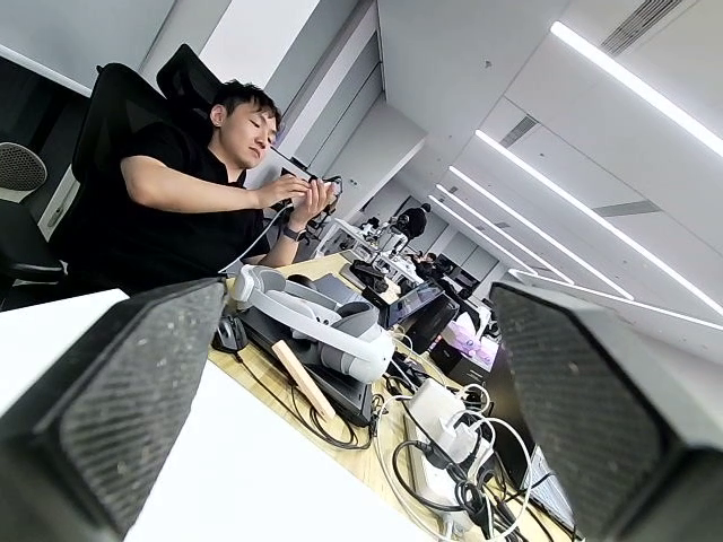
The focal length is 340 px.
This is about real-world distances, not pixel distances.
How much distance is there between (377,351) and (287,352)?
142 mm

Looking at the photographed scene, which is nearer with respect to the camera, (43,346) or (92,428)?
(92,428)

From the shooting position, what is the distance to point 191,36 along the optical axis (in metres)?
1.144

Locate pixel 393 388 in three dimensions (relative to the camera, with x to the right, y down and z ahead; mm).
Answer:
(74, 233, 727)

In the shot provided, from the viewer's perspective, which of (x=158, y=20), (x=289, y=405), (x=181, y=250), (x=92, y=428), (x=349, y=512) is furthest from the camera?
(x=158, y=20)

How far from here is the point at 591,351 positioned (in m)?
0.058

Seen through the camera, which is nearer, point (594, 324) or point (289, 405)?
point (594, 324)

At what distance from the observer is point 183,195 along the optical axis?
759 millimetres

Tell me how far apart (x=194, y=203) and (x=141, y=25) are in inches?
33.61

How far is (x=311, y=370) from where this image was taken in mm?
529

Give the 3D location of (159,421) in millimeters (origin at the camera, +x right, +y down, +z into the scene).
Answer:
(-39, 28, 68)

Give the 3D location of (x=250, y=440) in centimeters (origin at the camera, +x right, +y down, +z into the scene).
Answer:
(-11.3, 16.8, 35.7)

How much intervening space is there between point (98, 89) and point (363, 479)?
3.299ft

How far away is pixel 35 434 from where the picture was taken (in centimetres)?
4.2

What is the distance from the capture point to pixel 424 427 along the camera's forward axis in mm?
568

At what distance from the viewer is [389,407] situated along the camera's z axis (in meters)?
0.642

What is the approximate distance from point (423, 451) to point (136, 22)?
1.515 m

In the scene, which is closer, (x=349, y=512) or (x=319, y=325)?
(x=349, y=512)

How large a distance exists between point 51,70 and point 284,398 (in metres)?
1.281

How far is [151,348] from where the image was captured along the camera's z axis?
0.064m

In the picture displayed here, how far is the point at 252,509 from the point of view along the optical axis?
0.295 metres

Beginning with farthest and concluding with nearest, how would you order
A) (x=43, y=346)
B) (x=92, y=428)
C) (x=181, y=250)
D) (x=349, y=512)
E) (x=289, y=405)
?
(x=181, y=250)
(x=289, y=405)
(x=349, y=512)
(x=43, y=346)
(x=92, y=428)

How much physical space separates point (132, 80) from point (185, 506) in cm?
98.6
